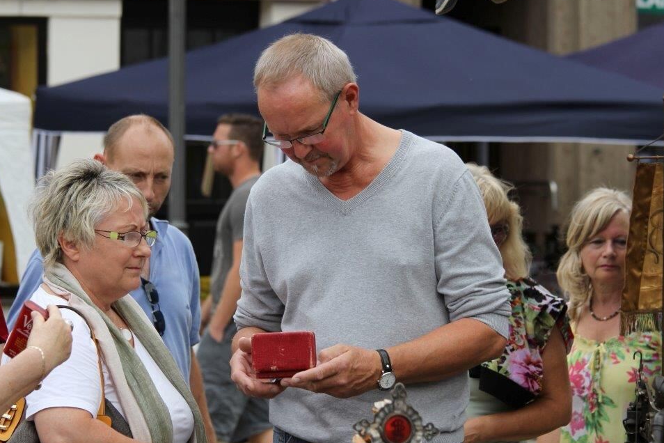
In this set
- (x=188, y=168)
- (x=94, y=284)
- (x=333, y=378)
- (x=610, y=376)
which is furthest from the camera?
(x=188, y=168)

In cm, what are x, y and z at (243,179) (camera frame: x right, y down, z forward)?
(-53, -25, 1196)

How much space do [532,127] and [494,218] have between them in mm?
4830

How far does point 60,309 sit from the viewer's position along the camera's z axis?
5040 mm

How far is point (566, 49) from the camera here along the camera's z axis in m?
21.1

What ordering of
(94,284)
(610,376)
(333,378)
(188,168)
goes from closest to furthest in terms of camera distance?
(333,378) < (94,284) < (610,376) < (188,168)

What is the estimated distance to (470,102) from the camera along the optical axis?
11242mm

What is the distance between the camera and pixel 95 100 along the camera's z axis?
1200cm

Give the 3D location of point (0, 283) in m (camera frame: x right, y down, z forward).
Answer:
(-3.12, 0.58, 18.65)

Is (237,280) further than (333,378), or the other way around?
(237,280)

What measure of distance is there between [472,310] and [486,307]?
0.04 m

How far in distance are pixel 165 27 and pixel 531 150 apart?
430 centimetres

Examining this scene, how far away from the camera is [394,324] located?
16.0 feet

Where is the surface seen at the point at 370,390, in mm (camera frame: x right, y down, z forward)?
(94, 411, 4821)

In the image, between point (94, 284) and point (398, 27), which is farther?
point (398, 27)

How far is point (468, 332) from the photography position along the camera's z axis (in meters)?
4.81

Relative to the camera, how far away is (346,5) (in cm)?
1311

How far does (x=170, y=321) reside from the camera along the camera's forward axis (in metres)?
6.48

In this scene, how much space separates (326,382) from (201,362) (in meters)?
7.27

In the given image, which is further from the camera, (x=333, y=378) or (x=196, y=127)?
(x=196, y=127)

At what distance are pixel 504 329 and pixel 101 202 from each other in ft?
3.92

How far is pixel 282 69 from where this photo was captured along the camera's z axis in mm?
4823

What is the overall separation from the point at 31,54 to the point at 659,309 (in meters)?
14.7
